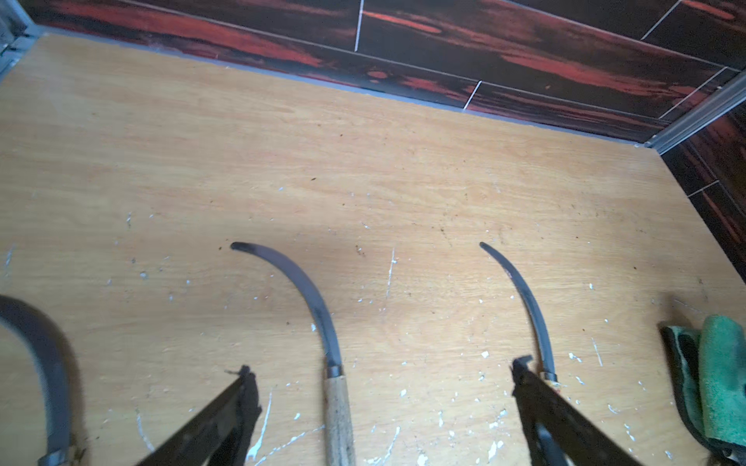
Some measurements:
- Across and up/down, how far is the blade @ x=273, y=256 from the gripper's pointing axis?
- Move 119 mm to the left and 60 mm down.
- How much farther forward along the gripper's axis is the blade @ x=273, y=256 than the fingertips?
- About 184 mm.
